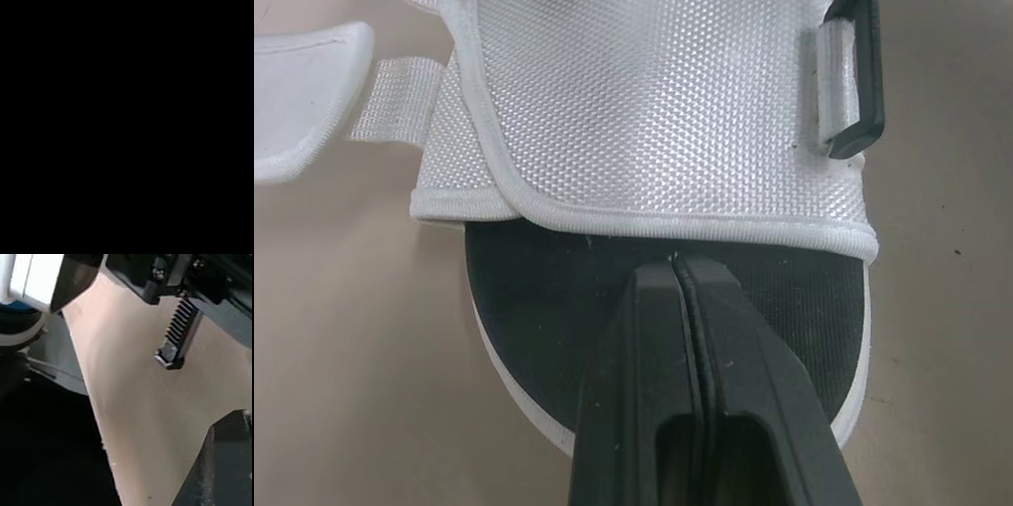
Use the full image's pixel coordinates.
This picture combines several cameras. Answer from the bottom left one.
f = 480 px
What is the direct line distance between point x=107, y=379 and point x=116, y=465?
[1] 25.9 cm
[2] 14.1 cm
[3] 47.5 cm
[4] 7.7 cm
4
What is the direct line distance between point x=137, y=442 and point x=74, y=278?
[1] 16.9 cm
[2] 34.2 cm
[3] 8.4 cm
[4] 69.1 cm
1
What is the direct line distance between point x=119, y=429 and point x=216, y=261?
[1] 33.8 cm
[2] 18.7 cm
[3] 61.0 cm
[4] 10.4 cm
2
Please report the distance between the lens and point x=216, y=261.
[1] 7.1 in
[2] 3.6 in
1
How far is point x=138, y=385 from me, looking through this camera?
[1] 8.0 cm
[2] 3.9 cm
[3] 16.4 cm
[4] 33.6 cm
4
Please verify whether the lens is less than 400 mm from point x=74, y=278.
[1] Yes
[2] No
1
